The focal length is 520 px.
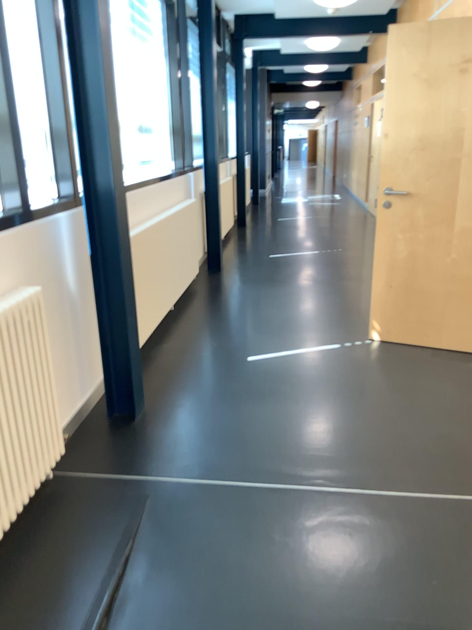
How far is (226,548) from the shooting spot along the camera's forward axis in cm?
186

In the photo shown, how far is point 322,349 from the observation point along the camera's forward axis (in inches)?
141

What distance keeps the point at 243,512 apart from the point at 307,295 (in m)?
2.89

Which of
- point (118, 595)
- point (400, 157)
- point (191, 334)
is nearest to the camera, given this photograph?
point (118, 595)

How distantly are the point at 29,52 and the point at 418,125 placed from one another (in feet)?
7.23

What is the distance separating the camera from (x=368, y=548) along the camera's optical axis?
6.05ft

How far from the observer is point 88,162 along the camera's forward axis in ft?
7.68

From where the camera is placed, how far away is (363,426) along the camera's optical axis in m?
2.61

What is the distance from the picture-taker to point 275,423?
2.67 metres

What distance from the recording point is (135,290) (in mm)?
3260

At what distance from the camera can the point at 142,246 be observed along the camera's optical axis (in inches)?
137

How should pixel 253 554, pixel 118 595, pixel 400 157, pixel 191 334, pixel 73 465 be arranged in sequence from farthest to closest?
pixel 191 334 → pixel 400 157 → pixel 73 465 → pixel 253 554 → pixel 118 595

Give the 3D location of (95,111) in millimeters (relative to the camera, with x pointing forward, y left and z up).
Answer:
(2264, 610, 864)

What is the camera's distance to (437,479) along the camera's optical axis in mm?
2170

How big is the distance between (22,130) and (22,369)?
1010 mm

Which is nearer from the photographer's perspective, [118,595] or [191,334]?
[118,595]

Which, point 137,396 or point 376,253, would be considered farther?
point 376,253

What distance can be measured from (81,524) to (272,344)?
2005mm

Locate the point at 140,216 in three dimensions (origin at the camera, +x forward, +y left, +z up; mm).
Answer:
(3562, 654, 630)

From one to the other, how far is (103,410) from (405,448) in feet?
5.09

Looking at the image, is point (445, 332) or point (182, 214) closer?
point (445, 332)

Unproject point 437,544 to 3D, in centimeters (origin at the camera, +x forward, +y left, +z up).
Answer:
(186, -73, -85)

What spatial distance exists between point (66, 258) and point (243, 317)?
6.59 feet
